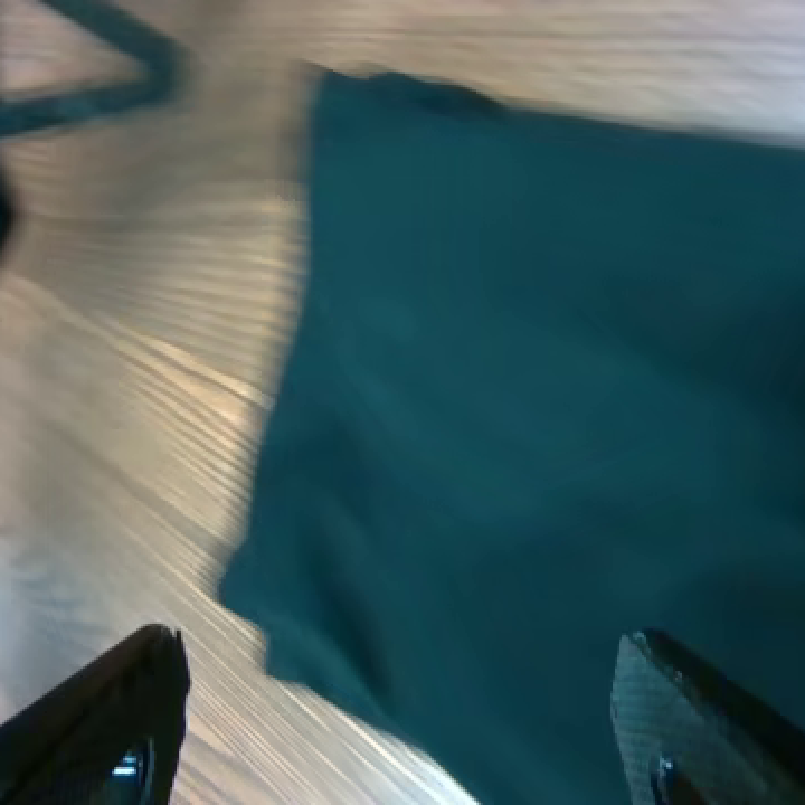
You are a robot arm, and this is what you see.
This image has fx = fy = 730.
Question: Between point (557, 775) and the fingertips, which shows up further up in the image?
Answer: The fingertips.

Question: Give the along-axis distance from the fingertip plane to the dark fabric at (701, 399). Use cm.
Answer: Approximately 9.6 centimetres.

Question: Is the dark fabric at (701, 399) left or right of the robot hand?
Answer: Right.

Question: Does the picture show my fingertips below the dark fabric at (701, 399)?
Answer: Yes.

